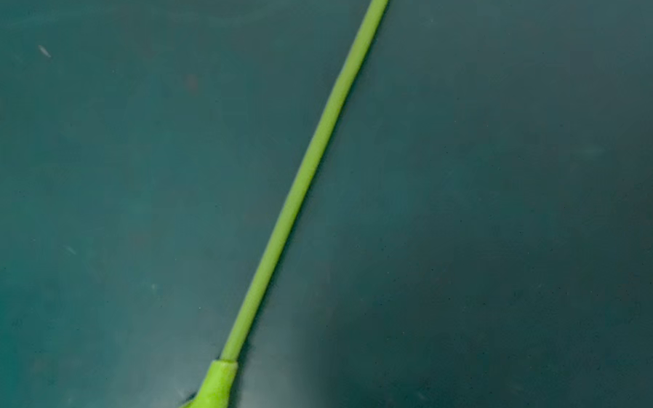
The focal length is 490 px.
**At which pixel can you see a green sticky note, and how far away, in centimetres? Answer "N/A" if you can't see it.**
N/A

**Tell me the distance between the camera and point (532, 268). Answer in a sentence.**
Seen from the camera, point (532, 268) lies at a depth of 13.4 cm.

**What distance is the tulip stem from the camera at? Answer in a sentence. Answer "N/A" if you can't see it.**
The scene depth at the tulip stem is 14.5 cm.

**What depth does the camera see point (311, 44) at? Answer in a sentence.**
The estimated depth of point (311, 44) from the camera is 15.0 cm.

